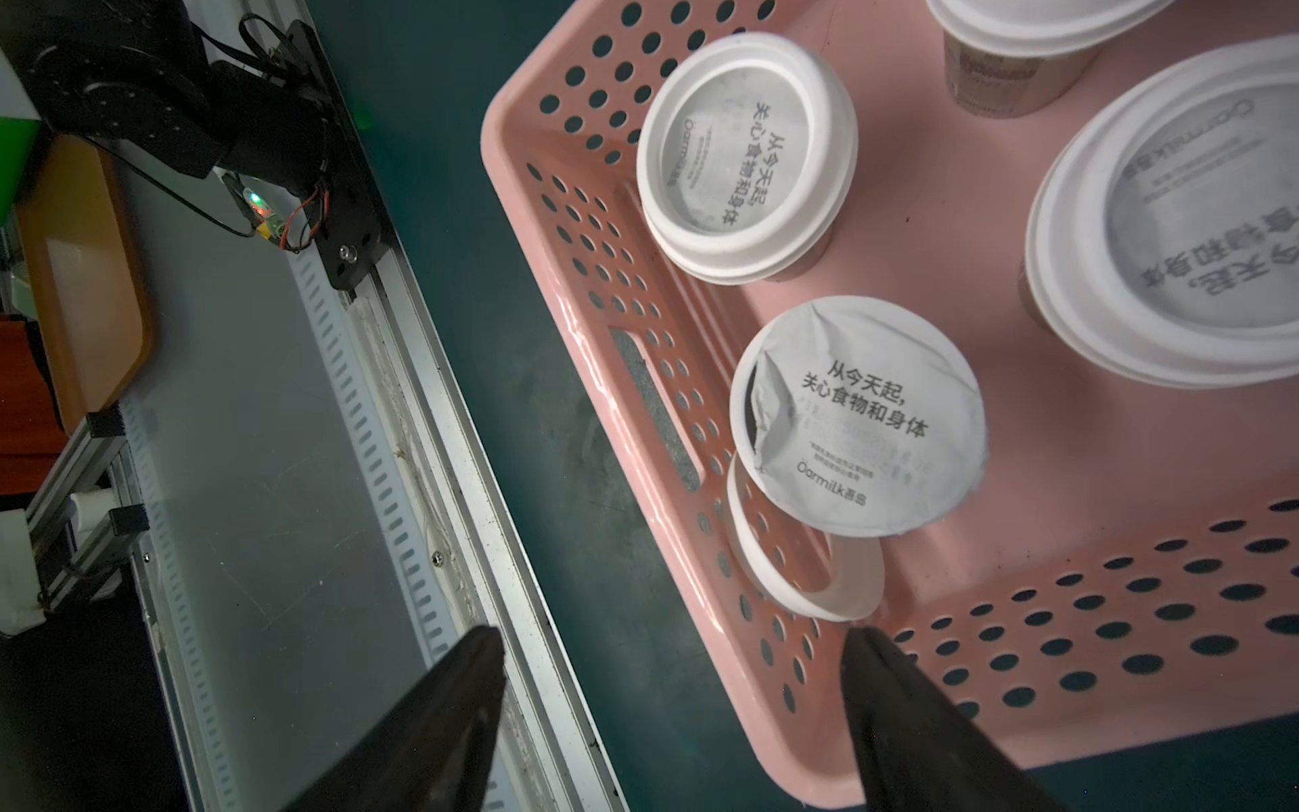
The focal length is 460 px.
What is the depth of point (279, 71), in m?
0.35
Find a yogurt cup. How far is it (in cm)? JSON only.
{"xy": [746, 159], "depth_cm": 15.2}
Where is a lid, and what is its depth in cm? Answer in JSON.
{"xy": [859, 430], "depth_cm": 13.4}
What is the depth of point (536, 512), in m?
0.28
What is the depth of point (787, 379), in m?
0.14
